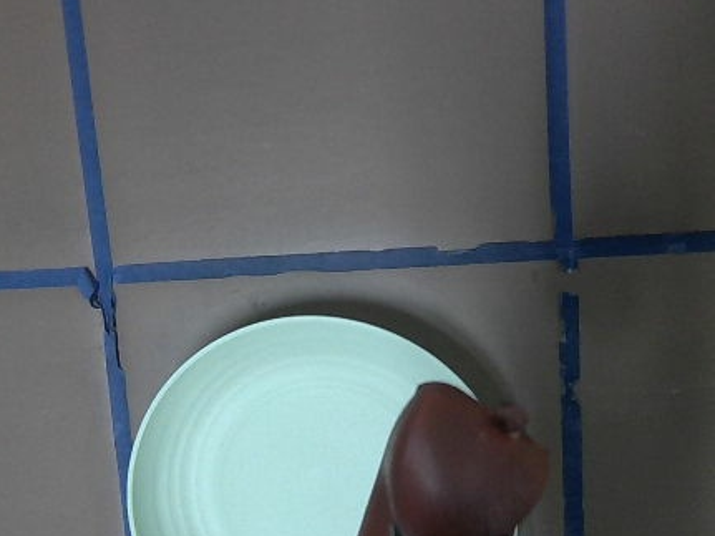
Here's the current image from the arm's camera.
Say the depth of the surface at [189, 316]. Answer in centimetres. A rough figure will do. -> Close to 41 centimetres.
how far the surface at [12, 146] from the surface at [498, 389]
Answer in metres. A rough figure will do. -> 0.29 metres or so.
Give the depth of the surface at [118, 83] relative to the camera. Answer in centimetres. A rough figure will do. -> It's about 41 centimetres away.
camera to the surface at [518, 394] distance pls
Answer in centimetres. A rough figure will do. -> I'd estimate 39 centimetres.
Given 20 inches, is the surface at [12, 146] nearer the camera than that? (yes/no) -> Yes
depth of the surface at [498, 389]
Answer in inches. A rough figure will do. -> It's about 15 inches away.
